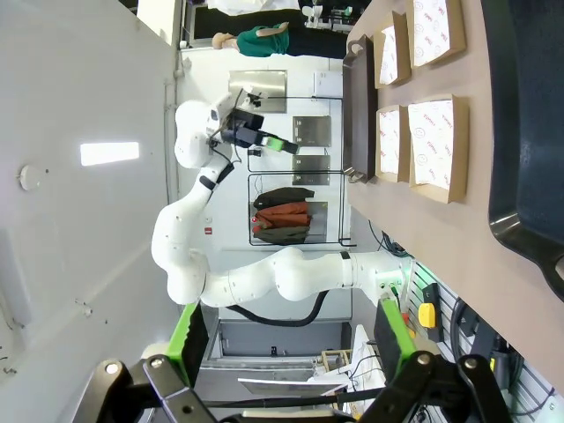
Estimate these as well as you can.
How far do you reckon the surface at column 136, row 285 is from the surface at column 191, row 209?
~9.3 feet.

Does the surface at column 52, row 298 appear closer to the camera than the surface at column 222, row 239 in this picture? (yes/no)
Yes.

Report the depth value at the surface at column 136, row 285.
~10.5 feet.

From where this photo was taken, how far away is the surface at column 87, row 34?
~6.6 feet.

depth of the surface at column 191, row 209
~2.7 feet.

